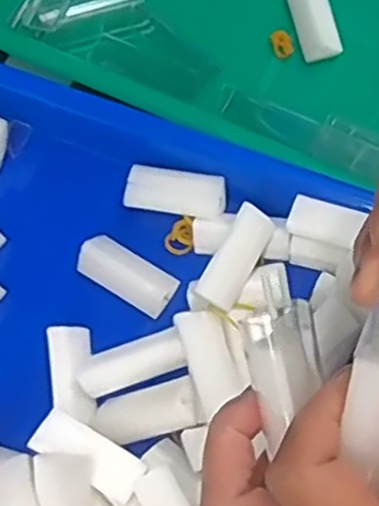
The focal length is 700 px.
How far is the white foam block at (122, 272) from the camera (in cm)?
32.5
